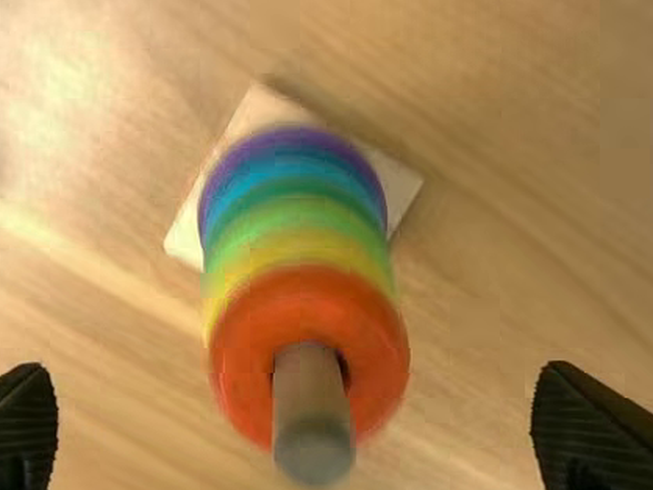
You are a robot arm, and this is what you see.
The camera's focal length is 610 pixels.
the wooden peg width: 1.3 cm.
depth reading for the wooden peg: 11.0 cm.
